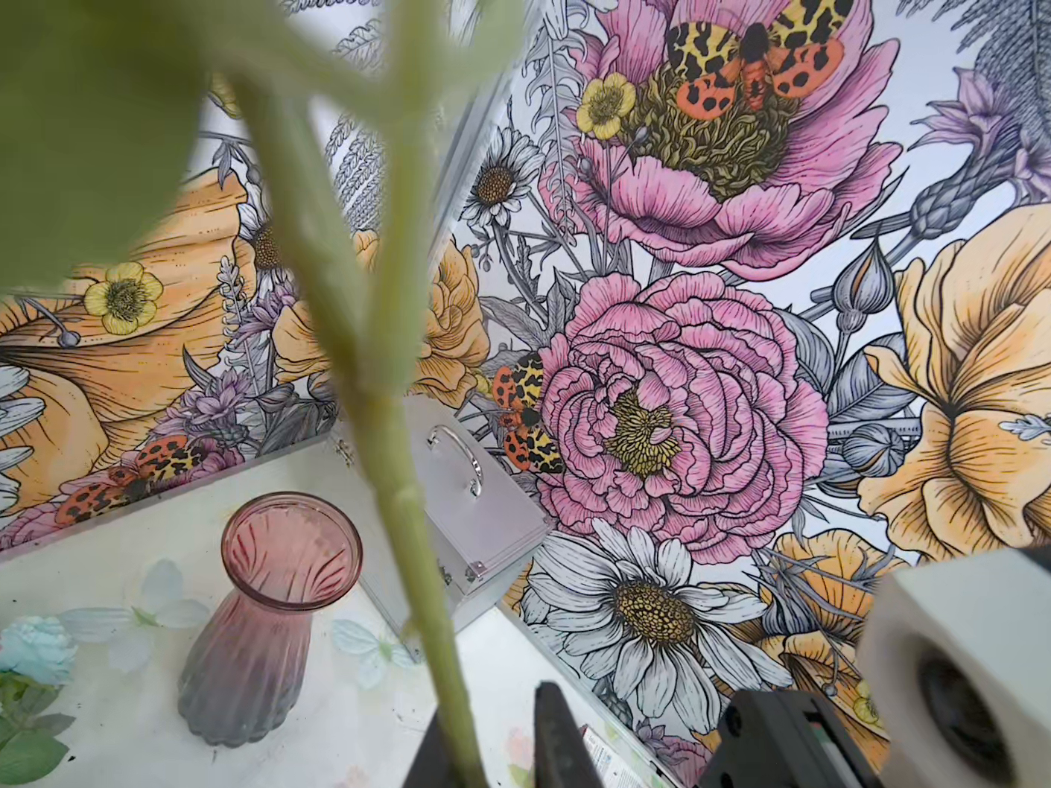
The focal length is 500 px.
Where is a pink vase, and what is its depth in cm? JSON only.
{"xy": [291, 550], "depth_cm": 38.0}
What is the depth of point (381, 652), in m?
0.58
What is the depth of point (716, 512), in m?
0.60
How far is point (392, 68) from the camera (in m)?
0.07
